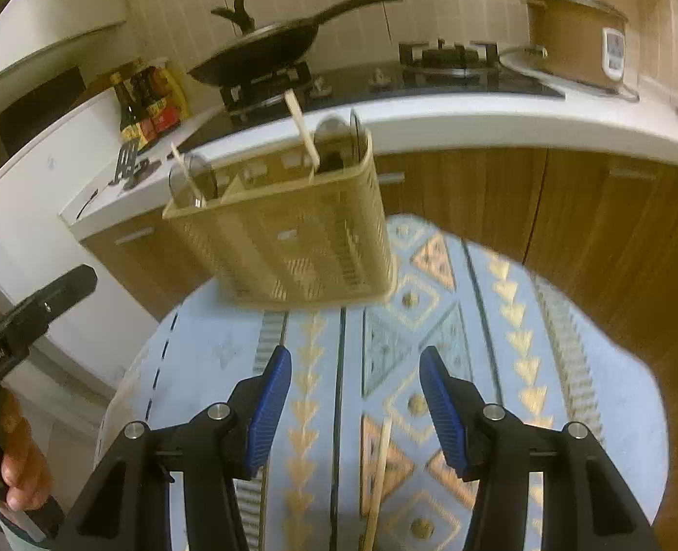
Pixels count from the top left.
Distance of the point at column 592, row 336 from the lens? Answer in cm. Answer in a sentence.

The range from the camera to the point at column 592, row 336 is 19cm.

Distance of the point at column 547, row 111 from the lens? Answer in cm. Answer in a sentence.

The range from the camera to the point at column 547, row 111 is 28cm.

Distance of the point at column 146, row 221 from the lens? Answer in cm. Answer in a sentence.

The range from the camera to the point at column 146, row 221 is 49cm.

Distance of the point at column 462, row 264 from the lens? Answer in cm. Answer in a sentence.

The range from the camera to the point at column 462, row 264 is 28cm.

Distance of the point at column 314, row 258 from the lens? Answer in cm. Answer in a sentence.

The range from the camera to the point at column 314, row 258 is 24cm.

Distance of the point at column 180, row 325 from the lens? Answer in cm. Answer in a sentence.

The range from the camera to the point at column 180, row 325 is 34cm.

